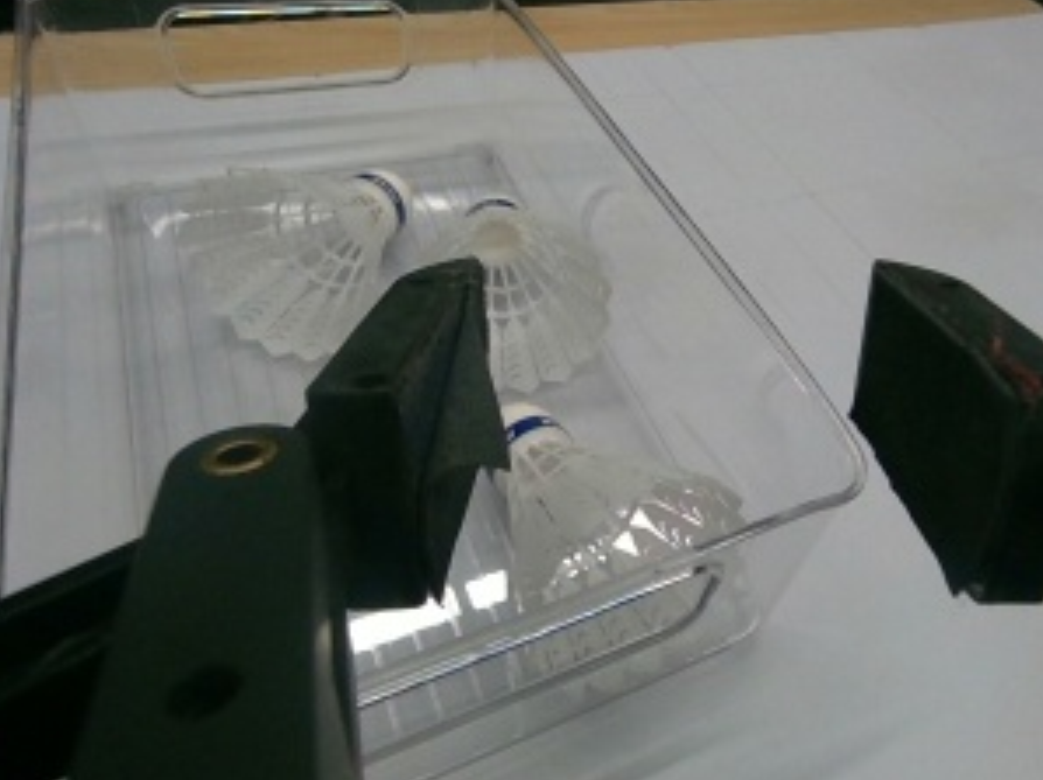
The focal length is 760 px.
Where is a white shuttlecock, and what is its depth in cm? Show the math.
Pixel: (285, 236)
Edge pixels: (294, 176), (294, 355)
Span in the image = 355 − 176 = 179 px
Physical span ≈ 5.9 cm
Distance from the camera = focal length × physical span ÷ span in the image = 760 × 5.9 ÷ 179 = 25.1 cm
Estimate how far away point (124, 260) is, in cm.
27.0
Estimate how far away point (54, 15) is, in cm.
24.3
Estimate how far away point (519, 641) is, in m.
0.134
